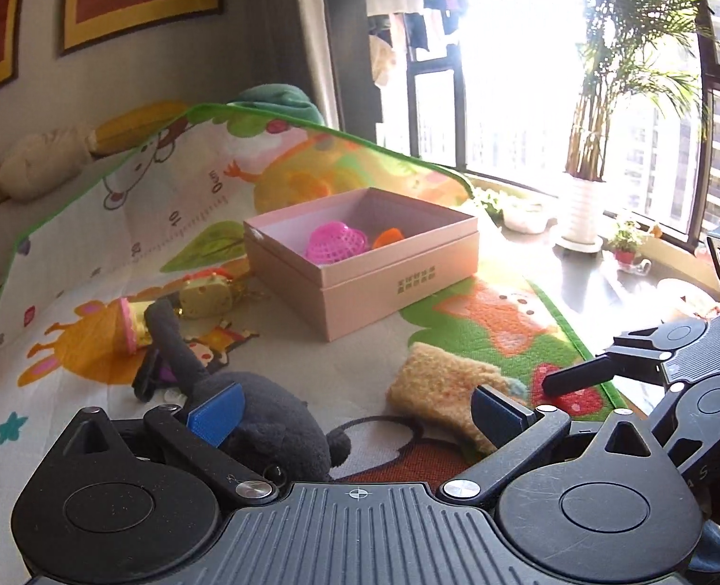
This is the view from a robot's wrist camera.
camera-to-point at (518,82) distance (m)	2.104
the black plush toy at pixel (266,428) distance from viewpoint (m)	0.126
the point at (476,358) distance from viewpoint (m)	0.268
